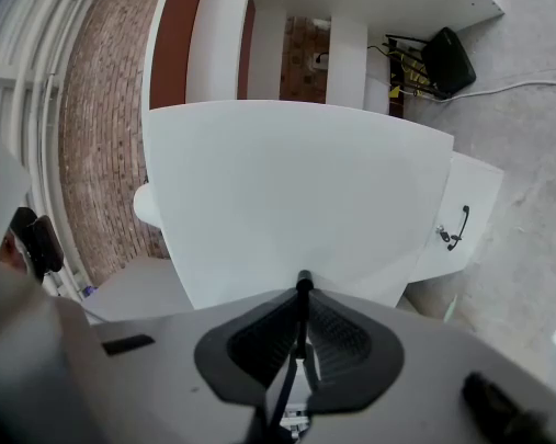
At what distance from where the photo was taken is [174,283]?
739 millimetres

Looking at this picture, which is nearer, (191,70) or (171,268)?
(191,70)

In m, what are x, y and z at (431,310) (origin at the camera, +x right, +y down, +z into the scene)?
(0.570, 0.363, 0.437)

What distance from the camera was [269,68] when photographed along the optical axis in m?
0.482

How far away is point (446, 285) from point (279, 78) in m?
0.978

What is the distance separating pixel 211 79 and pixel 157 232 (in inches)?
40.86

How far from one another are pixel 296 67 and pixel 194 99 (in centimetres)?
72.1

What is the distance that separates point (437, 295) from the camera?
1.387 feet

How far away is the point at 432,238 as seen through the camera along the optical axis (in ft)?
0.854

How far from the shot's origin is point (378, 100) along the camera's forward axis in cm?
56.4

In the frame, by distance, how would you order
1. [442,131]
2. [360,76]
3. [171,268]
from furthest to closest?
[171,268]
[360,76]
[442,131]

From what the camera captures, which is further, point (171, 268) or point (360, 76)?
point (171, 268)

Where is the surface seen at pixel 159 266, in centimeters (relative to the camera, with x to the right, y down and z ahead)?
(-67.4, 25.9, 85.4)

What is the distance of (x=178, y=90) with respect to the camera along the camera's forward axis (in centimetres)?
18.3

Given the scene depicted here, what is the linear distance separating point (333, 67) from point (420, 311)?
40.88 inches

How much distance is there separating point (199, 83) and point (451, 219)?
52.5 centimetres

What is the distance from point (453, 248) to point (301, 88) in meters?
0.860

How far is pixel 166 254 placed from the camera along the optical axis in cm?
99.5

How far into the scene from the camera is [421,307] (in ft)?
1.615

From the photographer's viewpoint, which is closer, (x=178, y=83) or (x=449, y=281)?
(x=178, y=83)

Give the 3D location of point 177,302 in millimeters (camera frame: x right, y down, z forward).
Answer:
(-428, 336, 629)

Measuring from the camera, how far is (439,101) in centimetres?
34.5

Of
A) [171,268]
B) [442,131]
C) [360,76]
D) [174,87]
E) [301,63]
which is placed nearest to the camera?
[174,87]
